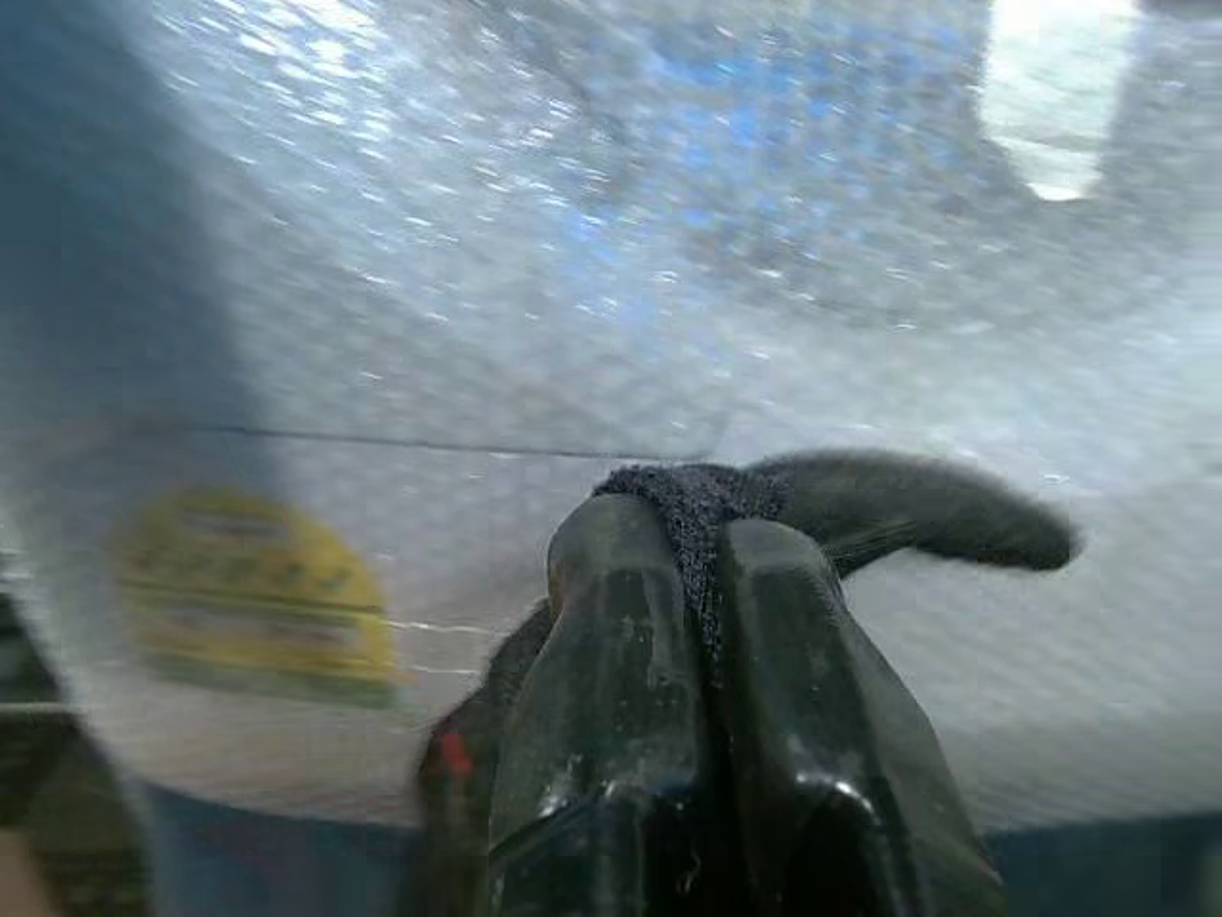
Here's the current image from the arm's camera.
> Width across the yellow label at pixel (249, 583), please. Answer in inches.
About 3.0 in.
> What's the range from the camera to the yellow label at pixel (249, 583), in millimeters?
About 218 mm.
